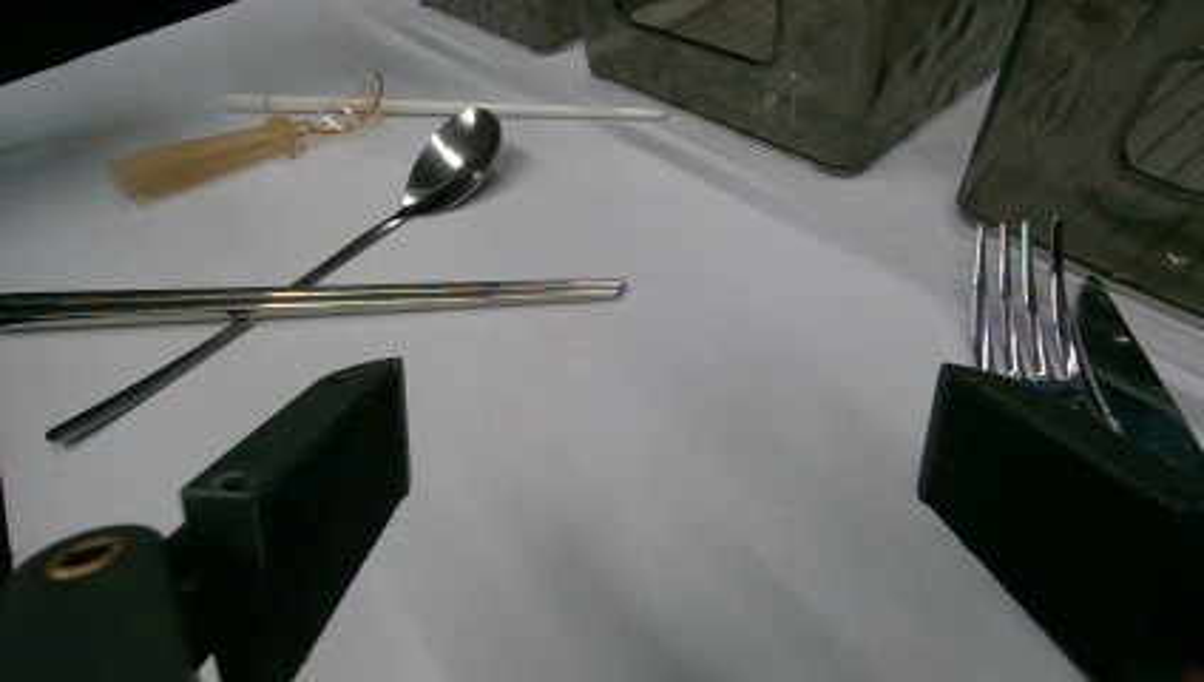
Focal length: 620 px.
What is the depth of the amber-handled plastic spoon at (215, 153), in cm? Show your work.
Actual span ≈ 12.5 cm
Edges: (119, 187), (382, 97)
Apparent span = √((382 − 119)² + (187 − 97)²) = 278 px
Distance from the camera = focal length × actual span / apparent span = 620 × 12.5 / 278 = 27.9 cm
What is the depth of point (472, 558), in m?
0.146
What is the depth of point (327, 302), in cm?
21.1
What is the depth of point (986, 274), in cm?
17.5
